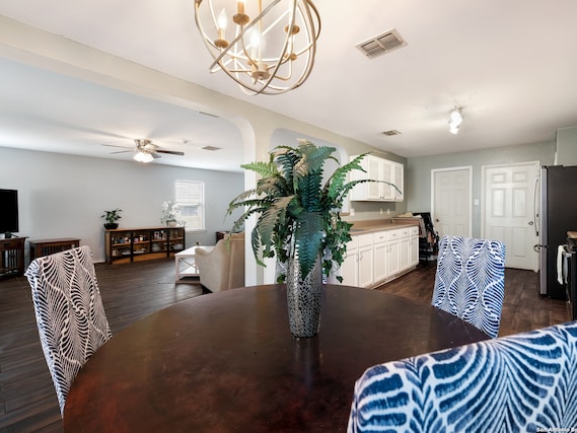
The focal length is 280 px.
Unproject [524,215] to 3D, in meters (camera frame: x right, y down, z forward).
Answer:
(4.35, -0.02, 4.95)

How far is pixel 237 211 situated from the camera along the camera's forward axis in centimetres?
867

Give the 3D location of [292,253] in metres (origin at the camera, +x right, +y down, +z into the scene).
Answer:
(0.02, 0.12, 0.96)

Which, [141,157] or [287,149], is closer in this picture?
[287,149]

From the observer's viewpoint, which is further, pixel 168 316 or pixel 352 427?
pixel 168 316

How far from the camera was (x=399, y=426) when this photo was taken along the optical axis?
27cm

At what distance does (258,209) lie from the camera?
0.99 m

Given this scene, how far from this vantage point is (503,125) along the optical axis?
381 centimetres

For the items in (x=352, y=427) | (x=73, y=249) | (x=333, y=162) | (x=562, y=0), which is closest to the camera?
(x=352, y=427)

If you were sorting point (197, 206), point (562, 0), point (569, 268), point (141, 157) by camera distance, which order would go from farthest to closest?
point (197, 206), point (141, 157), point (569, 268), point (562, 0)

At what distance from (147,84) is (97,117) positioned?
1.92m

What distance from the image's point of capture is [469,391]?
289mm

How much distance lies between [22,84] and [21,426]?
2890mm

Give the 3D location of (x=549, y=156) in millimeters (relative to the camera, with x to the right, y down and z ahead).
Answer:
(4614, -1058, 4751)

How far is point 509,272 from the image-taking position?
4.87 meters

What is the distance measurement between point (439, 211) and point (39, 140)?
7616 millimetres

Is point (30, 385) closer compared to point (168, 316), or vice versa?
point (168, 316)

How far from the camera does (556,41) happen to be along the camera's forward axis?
1.89 m

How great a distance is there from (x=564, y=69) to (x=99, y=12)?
350 centimetres

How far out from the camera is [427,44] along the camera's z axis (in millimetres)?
1947

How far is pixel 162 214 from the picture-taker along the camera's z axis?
7.43 meters

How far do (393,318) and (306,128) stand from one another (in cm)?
309

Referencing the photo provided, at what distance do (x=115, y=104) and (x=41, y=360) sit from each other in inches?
103
